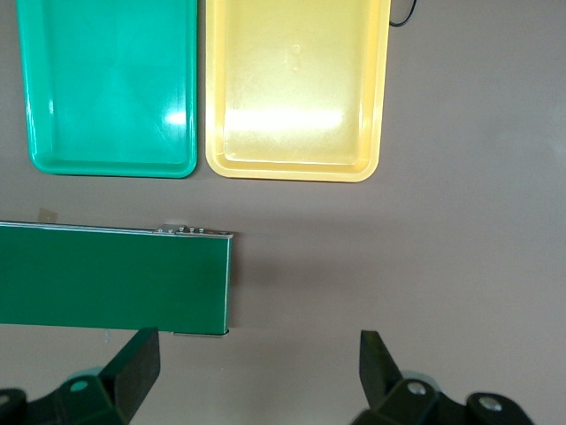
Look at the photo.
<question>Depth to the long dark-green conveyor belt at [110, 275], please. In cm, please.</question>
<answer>It's about 49.7 centimeters away.</answer>
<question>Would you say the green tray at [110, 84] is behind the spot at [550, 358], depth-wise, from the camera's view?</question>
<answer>No.</answer>
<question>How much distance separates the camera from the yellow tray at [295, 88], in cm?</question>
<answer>53.0 centimeters.</answer>
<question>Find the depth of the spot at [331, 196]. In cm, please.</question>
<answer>I'd estimate 55.7 centimeters.</answer>
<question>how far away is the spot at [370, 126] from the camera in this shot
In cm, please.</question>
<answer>Close to 52.4 centimeters.</answer>
